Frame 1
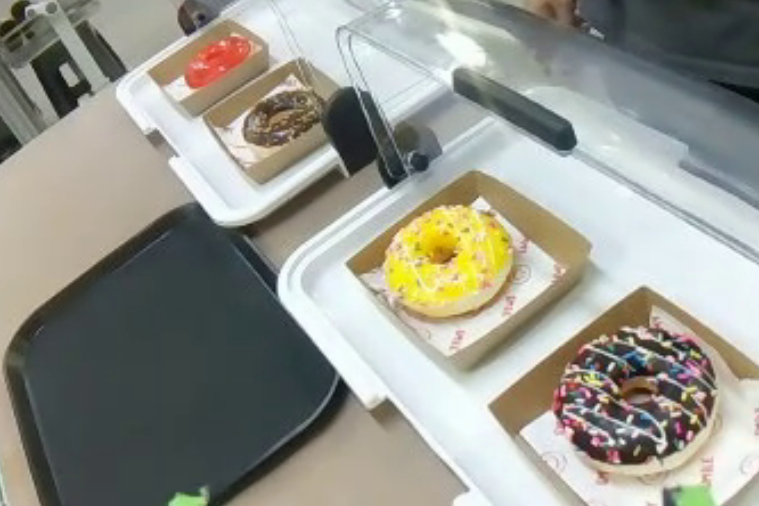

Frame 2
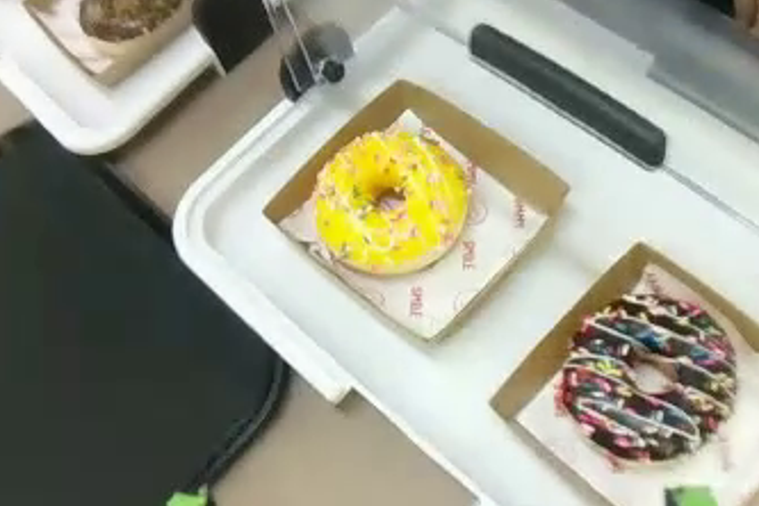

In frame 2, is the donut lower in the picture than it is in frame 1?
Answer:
no
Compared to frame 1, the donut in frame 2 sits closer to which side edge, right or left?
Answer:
left
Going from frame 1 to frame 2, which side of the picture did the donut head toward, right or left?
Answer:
left
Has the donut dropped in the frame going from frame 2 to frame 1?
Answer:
yes
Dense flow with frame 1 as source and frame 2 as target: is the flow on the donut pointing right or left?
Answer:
left
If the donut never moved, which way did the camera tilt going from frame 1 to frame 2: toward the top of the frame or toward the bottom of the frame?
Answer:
toward the bottom of the frame
